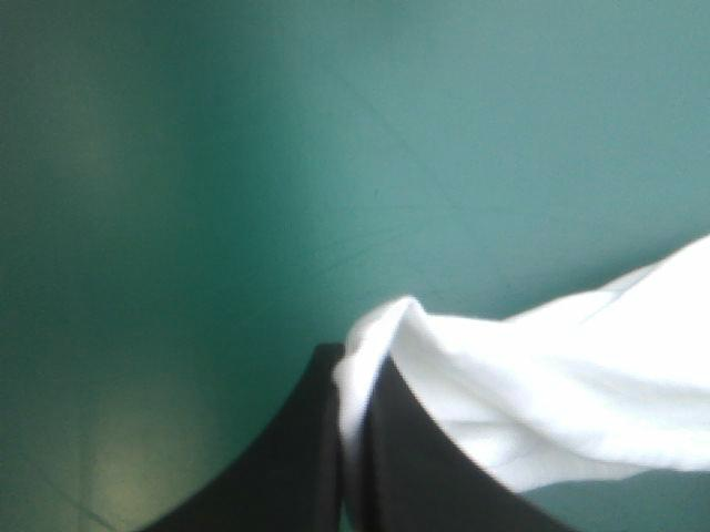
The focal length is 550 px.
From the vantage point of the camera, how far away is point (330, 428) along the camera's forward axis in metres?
0.087

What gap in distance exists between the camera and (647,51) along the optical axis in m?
0.362

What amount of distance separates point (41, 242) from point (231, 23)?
0.185 m

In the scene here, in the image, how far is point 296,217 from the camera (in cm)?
34.6

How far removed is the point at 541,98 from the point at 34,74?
330 millimetres

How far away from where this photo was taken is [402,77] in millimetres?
360

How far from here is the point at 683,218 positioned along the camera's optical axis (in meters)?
0.342

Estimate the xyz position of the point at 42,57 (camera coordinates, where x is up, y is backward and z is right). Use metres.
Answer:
(0.120, -0.365, -0.202)

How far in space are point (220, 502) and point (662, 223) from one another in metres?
0.349

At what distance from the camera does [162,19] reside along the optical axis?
0.368 meters

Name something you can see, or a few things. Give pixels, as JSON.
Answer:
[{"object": "T-shirt", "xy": [533, 388]}]

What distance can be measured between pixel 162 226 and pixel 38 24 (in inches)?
6.43

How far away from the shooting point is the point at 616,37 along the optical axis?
14.30 inches

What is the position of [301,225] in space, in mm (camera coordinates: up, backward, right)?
(8, -345, -31)

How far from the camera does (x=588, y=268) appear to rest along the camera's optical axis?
1.108ft
